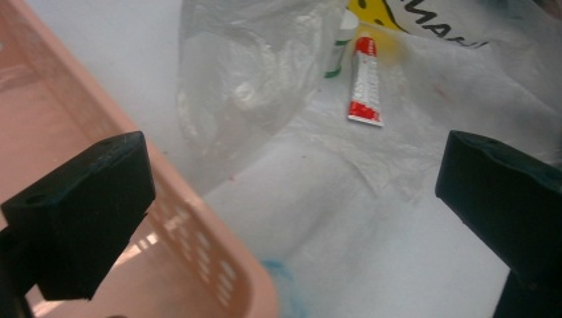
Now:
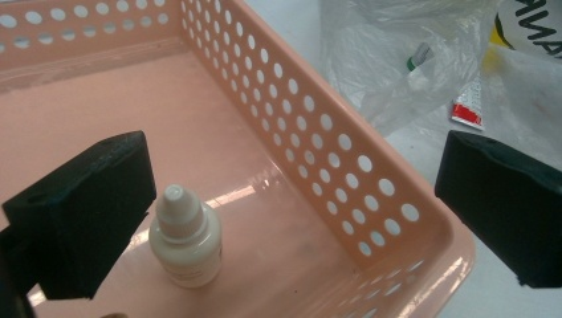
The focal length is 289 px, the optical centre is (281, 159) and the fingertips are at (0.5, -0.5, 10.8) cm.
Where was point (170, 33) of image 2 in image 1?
[13, 61]
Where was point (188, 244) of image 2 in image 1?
out of view
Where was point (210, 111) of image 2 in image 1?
[59, 152]
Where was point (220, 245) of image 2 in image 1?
out of view
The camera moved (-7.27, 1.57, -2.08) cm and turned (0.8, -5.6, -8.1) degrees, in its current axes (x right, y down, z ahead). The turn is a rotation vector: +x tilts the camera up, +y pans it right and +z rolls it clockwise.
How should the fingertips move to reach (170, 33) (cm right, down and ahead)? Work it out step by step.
Same point in image 1: (13, 61)
Lens distortion: small
Without the rotation = (13, 61) rotated by (-0.8, 5.6, 8.1) degrees = (77, 41)
Disparity in x = 77 - 170 = -93 px
Pixels from centre = 77 - 281 = -204 px
Depth = (focal length * move right - pixels from centre * move ahead) / disparity = (289 * (-7.27) - (-204) * (-2.08)) / (-93) = (-2101.03 - 424.32) / (-93) = -2525.35 / (-93) = 27.2 cm
Right of the camera = (x - centre x) * depth / focal length = (170 - 281) * 27.2 / 289 = -10.4 cm
Down from the camera = (y - centre y) * depth / focal length = (33 - 159) * 27.2 / 289 = -11.9 cm
From the fingertips = (right, down, depth) - fingertips = (-10.4, -11.9, 27.2) - (0.5, -0.5, 10.8) = (-10.9, -11.4, 16.4) cm
Would closing now pinch that exact spot? no
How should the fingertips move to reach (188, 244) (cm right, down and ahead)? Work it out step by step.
Same point in image 1: out of view, so can't triangulate
Depth ~ 11.3 cm
Right of the camera = (x - centre x) * depth / focal length = (188 - 281) * 11.3 / 289 = -3.6 cm
Down from the camera = (y - centre y) * depth / focal length = (244 - 159) * 11.3 / 289 = 3.3 cm
From the fingertips = (right, down, depth) - fingertips = (-3.6, 3.3, 11.3) - (0.5, -0.5, 10.8) = (-4.1, 3.8, 0.5) cm
Would closing now pinch that exact spot? no
